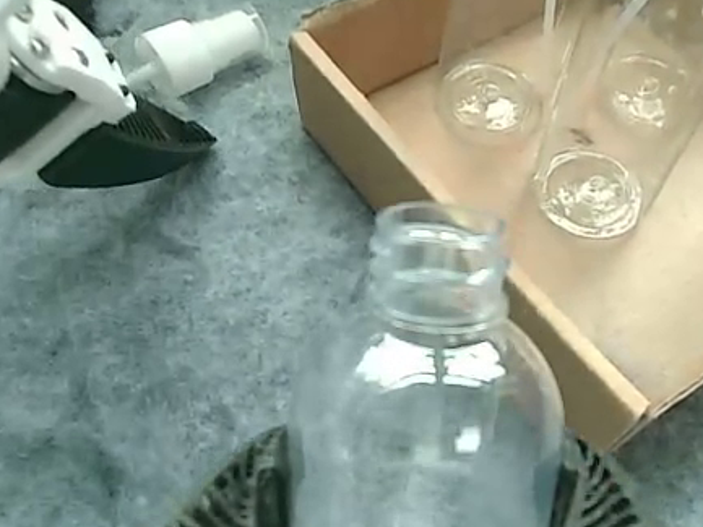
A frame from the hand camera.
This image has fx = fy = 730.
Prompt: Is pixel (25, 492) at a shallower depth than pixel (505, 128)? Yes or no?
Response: Yes

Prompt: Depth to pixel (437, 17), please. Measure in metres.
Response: Approximately 0.263 metres.

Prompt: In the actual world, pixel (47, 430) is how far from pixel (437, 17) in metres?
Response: Estimated: 0.183 metres.

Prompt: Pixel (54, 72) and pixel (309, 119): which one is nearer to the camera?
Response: Pixel (54, 72) is in front.

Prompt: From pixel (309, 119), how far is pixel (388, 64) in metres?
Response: Approximately 0.038 metres.

